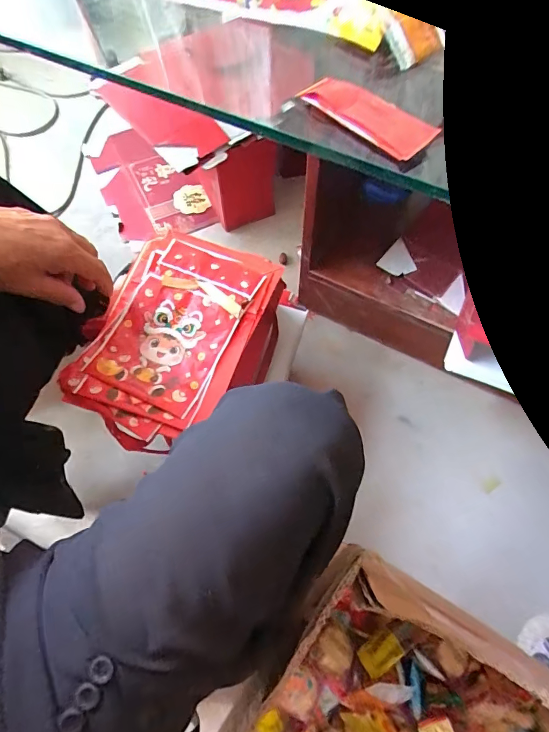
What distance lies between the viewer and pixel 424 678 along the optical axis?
17.68 inches

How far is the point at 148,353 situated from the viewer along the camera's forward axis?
52.7cm

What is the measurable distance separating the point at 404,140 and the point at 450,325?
0.41m

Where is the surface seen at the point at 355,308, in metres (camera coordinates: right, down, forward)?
(0.140, -0.099, 0.703)

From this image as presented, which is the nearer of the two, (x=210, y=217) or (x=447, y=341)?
(x=447, y=341)

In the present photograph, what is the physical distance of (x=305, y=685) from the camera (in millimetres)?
405

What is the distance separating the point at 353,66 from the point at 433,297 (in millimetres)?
393

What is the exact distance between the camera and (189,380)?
1.664 feet

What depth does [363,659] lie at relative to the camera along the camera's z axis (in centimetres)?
42.6

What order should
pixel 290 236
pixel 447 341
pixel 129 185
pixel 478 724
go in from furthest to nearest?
pixel 129 185, pixel 290 236, pixel 447 341, pixel 478 724

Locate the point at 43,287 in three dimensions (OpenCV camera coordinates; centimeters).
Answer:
(-19.3, -6.6, 33.9)

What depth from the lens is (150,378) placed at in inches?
20.02

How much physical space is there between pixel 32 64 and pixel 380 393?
1.17m

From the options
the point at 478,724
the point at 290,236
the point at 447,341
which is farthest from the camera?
the point at 290,236

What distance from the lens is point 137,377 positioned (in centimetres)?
50.8

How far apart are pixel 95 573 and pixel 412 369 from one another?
0.61 metres

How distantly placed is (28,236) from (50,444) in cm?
33.5

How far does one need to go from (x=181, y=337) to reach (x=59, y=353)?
0.533 ft

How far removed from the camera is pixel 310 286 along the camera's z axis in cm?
70.8

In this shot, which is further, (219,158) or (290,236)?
(290,236)

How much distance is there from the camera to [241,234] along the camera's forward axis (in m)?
0.90

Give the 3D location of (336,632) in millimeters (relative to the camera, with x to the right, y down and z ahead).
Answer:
(66, 285, 434)

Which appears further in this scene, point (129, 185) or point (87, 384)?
point (129, 185)
